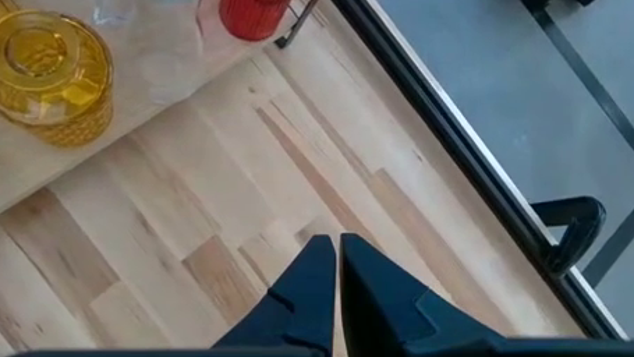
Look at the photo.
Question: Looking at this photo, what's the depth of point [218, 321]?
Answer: About 37.6 cm.

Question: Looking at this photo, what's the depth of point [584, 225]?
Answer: About 47.7 cm.

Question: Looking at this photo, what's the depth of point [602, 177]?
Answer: About 173.8 cm.

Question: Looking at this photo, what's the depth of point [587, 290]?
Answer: About 48.7 cm.

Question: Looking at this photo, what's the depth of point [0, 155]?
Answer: About 30.3 cm.

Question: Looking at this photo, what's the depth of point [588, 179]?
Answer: About 171.7 cm.

